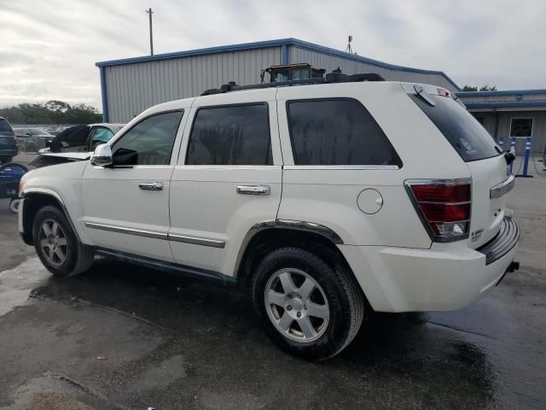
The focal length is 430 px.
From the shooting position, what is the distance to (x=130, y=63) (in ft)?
65.1

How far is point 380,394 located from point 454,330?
3.86ft

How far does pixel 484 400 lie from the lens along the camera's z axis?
8.63ft

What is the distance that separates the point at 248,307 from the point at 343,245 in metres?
1.63

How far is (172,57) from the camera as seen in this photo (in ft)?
59.1

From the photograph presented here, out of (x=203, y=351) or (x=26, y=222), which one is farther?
(x=26, y=222)

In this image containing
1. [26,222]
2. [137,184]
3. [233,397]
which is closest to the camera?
[233,397]

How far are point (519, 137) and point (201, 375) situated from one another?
26.5 metres

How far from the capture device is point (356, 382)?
281 cm

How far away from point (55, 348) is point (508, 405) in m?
3.17

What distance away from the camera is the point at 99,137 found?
970cm

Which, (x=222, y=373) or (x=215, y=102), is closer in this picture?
(x=222, y=373)

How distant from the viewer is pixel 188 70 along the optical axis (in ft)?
57.9

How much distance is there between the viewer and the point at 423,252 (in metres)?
2.51

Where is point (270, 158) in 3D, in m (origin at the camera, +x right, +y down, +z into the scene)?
(-0.02, -0.34, 3.10)

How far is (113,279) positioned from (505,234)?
3.92 m

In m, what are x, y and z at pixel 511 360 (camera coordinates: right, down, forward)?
(1.70, 1.11, 3.06)

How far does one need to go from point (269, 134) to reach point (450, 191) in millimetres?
1331

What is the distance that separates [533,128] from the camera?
79.2 feet

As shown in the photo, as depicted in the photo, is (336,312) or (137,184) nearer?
(336,312)

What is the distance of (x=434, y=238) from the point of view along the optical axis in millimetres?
2490

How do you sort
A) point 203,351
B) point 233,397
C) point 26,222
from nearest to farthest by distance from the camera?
point 233,397
point 203,351
point 26,222

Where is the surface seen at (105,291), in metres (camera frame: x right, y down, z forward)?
(-1.74, 0.90, 4.44)
